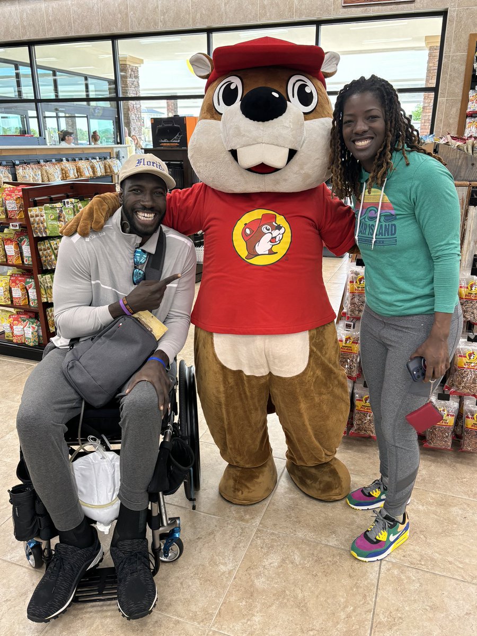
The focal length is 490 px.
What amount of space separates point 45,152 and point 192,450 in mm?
5236

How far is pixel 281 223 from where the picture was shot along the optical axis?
179 cm

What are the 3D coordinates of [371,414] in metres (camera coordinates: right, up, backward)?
(0.68, -0.50, -2.51)

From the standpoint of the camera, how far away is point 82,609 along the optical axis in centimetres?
163

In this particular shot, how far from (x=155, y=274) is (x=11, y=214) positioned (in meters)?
2.15

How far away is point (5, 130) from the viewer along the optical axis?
10102mm

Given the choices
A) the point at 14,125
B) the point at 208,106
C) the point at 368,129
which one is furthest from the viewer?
the point at 14,125

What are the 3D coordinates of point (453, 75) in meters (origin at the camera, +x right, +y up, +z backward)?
(2.90, 3.27, -6.59)

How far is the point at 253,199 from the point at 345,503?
1.35m

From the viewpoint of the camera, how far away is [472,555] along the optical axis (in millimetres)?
1850

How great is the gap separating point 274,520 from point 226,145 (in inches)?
58.6

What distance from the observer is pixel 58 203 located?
3.38 meters

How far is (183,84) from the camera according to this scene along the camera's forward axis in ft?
27.6

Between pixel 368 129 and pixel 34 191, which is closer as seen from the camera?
pixel 368 129

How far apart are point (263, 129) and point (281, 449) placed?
162cm

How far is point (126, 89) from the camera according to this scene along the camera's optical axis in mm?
8844

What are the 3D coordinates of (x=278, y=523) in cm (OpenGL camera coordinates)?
(16, -84, -200)

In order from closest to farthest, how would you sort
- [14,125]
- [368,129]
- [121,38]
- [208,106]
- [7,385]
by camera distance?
1. [368,129]
2. [208,106]
3. [7,385]
4. [121,38]
5. [14,125]

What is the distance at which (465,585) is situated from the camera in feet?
5.62

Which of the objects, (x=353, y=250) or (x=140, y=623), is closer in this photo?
(x=140, y=623)

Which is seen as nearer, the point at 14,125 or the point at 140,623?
the point at 140,623

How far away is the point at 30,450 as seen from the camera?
4.98 ft

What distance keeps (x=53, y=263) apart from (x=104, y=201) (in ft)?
5.73
